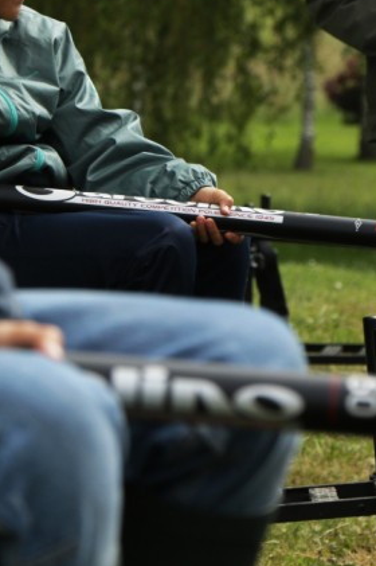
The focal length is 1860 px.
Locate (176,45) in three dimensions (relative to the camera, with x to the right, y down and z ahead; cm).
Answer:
(-11, -226, 1761)

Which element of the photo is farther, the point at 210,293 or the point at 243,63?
the point at 243,63

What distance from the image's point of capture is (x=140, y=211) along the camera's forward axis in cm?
438

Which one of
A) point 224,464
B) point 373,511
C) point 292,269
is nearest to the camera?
point 224,464

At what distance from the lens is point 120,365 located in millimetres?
2251

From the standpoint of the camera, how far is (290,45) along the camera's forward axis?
1836 cm

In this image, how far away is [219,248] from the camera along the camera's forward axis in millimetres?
4752

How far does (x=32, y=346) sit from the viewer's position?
2.27 m

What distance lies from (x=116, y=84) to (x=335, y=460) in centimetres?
1171

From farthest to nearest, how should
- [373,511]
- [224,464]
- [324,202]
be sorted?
[324,202], [373,511], [224,464]

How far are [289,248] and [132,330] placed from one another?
18.0 metres

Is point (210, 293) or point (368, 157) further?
point (368, 157)

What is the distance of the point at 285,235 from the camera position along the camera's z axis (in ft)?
14.6

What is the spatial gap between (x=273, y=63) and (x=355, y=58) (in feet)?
35.2

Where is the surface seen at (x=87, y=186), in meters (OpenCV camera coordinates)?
(-0.26, -0.25, 4.79)

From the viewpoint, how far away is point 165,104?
17.8m

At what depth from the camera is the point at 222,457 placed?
2.40 m

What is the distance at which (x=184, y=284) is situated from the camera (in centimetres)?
436

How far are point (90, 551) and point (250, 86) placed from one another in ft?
53.9

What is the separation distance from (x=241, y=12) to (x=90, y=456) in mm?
16062

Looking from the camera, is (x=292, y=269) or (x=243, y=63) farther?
(x=243, y=63)

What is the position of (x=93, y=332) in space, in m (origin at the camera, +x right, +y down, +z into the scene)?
(-0.13, 0.07, 2.53)

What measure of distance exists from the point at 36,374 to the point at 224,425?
319 millimetres
